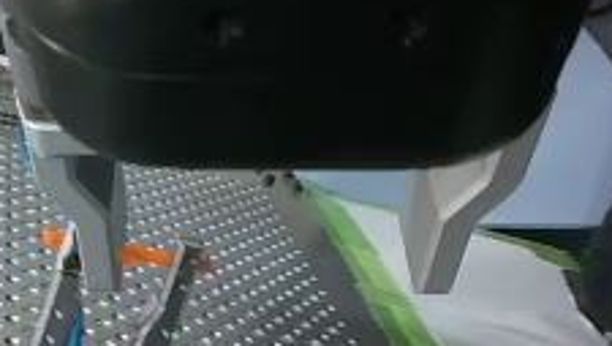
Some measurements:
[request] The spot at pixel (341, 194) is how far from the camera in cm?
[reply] 85.3
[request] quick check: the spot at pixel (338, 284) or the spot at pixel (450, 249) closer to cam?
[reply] spot at pixel (450, 249)
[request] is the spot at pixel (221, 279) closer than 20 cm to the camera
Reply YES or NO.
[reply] NO
